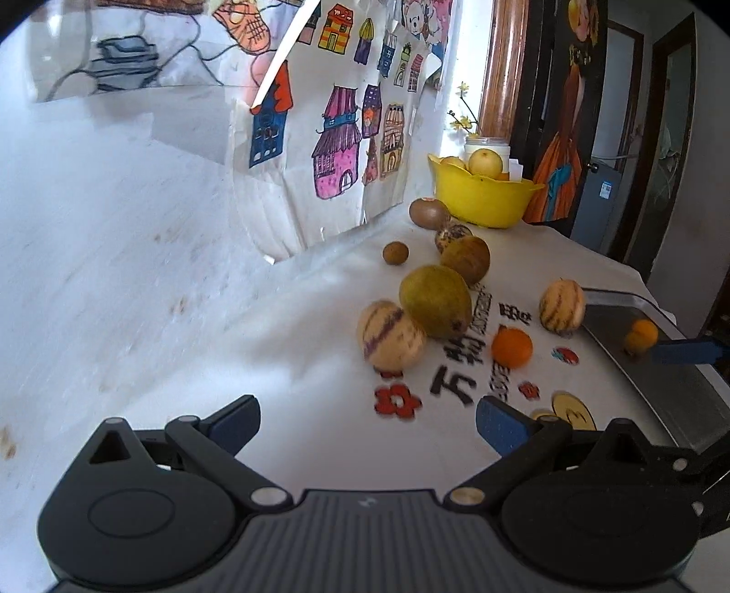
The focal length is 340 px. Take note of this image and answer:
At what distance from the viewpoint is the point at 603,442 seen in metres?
0.069

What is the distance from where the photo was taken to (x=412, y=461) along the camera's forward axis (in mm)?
173

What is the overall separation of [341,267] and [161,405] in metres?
0.232

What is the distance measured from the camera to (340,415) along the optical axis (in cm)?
19.5

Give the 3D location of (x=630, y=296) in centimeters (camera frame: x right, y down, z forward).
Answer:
(38.4, -2.7, 38.6)

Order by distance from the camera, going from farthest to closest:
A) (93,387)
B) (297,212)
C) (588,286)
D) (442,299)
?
(588,286)
(297,212)
(442,299)
(93,387)

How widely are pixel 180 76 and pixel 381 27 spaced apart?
0.791 ft

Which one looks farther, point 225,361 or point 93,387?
point 225,361

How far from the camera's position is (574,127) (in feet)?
3.134

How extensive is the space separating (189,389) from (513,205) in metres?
0.542

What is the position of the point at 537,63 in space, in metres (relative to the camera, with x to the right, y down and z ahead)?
(0.460, -0.686, 0.640)

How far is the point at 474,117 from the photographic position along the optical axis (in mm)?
550

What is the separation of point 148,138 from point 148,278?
0.267ft

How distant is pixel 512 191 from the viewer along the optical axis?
0.489m

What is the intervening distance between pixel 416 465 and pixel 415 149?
504 millimetres

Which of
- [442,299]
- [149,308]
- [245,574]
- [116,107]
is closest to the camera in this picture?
[245,574]

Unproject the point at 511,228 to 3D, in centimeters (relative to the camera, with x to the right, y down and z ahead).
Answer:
(27.1, -16.4, 58.9)

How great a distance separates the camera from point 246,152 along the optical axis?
20.1cm

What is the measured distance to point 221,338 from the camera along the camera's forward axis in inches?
9.01

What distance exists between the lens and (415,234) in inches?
18.84

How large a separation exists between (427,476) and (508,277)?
0.311 metres

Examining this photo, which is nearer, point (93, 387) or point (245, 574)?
point (245, 574)

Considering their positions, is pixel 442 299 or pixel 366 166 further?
pixel 366 166
